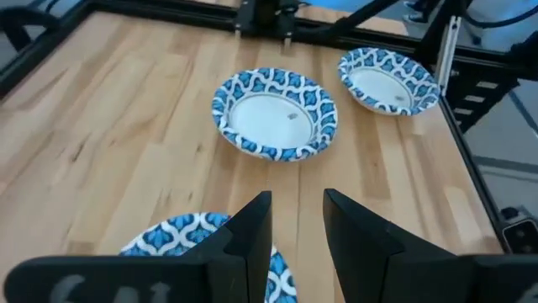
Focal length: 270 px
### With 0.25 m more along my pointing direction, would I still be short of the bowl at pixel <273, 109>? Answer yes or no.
yes

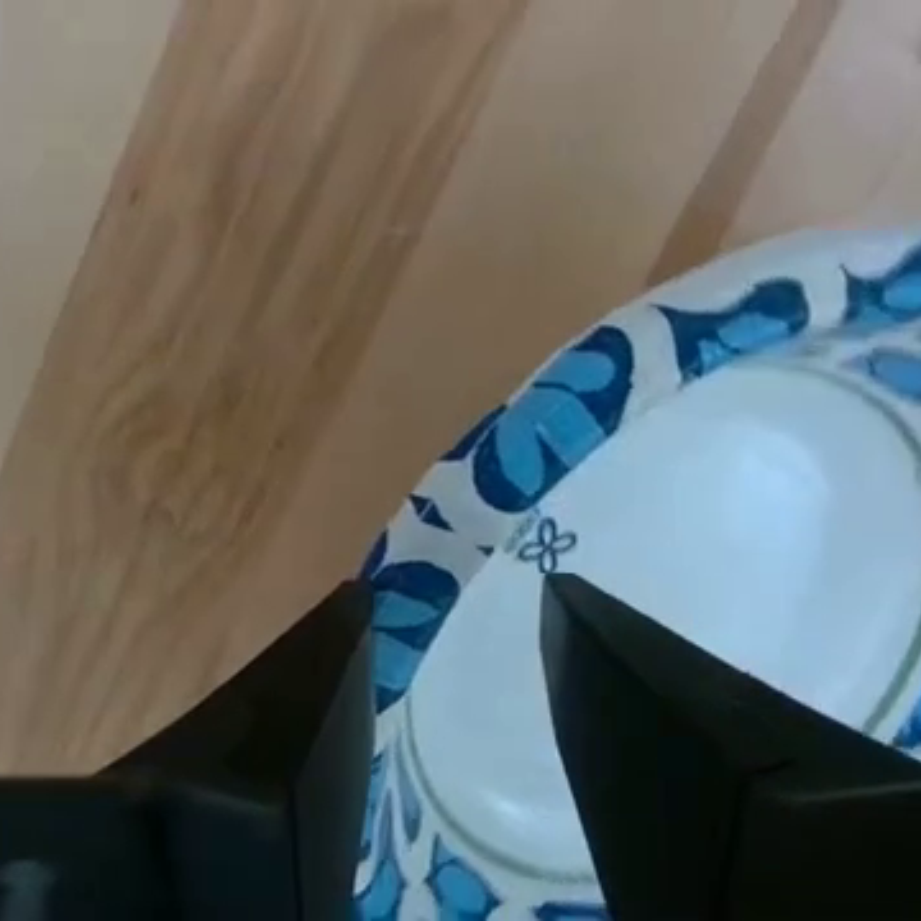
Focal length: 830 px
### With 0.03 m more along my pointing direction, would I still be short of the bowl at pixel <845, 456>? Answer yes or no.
yes

